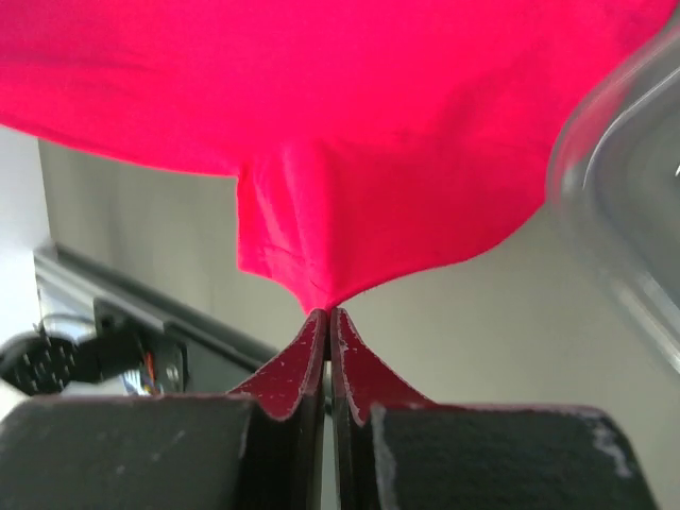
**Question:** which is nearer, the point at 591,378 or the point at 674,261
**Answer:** the point at 674,261

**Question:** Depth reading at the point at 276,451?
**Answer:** 4.1 cm

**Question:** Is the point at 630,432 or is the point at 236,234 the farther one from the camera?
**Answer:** the point at 236,234

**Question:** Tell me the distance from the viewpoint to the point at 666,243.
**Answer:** 21.3 cm

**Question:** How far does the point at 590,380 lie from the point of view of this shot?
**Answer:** 24.9 cm

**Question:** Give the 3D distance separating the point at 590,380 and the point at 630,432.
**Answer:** 3.6 cm

